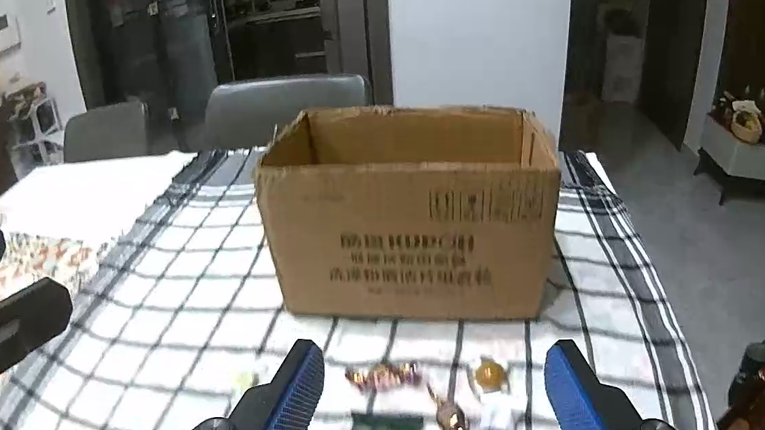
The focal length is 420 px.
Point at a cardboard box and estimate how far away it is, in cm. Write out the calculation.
Location: (388, 211)
Opposite edges: (260, 210), (555, 214)
Span in the image = sqrt((555 - 260)^2 + (214 - 210)^2) = 295 px
Real span ≈ 22.9 cm
Depth = focal length * real span / span in the image = 420 * 22.9 / 295 = 32.6 cm
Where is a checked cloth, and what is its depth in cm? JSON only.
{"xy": [180, 312], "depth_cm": 38.6}
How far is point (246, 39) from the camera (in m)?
3.088
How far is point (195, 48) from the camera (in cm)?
145.3
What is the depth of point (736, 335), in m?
1.209
